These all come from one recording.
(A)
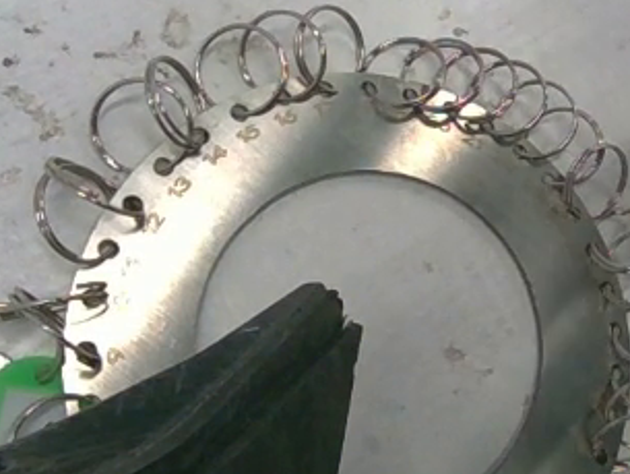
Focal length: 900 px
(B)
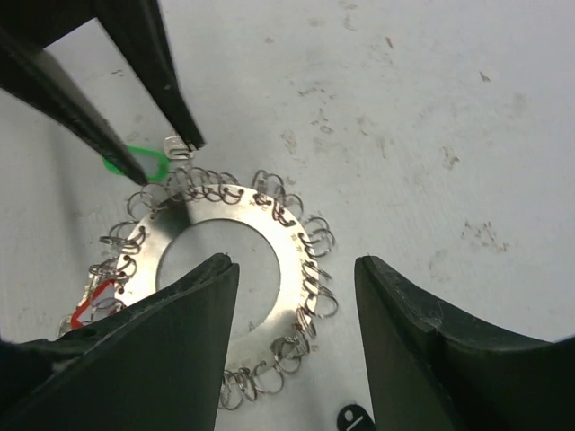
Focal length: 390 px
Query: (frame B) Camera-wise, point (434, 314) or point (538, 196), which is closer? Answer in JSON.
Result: {"value": "point (434, 314)"}
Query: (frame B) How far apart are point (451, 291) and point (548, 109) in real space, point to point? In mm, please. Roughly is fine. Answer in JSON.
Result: {"value_mm": 199}
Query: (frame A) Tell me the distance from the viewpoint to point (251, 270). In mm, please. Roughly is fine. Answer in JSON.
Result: {"value_mm": 223}
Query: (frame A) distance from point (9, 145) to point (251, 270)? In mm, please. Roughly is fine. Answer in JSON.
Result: {"value_mm": 60}
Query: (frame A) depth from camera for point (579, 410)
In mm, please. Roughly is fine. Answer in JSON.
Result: {"value_mm": 229}
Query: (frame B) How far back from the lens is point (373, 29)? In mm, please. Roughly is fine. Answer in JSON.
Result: {"value_mm": 356}
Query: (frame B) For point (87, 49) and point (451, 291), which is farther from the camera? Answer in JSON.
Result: {"value": "point (87, 49)"}
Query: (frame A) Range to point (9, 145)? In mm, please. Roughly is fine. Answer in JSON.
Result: {"value_mm": 219}
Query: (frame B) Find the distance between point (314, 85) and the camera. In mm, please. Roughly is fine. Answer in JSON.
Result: {"value_mm": 333}
